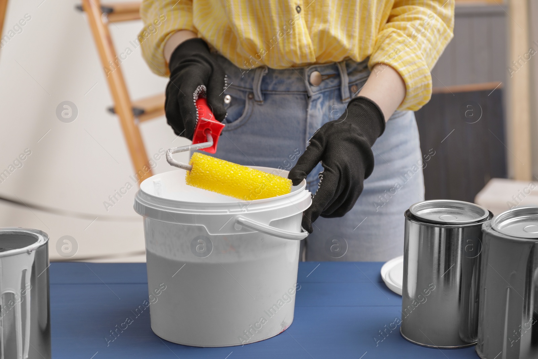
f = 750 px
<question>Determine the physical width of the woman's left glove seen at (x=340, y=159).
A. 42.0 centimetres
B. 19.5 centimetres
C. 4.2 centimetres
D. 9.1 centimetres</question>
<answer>D. 9.1 centimetres</answer>
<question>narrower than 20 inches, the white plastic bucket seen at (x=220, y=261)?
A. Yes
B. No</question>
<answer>A. Yes</answer>
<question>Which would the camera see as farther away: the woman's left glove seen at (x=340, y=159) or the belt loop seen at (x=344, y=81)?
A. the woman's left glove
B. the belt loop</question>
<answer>B. the belt loop</answer>
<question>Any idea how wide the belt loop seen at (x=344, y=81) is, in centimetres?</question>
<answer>1.4 centimetres</answer>
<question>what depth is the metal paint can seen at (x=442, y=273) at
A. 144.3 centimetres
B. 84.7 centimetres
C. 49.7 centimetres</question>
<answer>B. 84.7 centimetres</answer>
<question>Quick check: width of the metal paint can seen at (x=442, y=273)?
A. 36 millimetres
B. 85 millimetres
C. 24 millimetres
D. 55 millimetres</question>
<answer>B. 85 millimetres</answer>
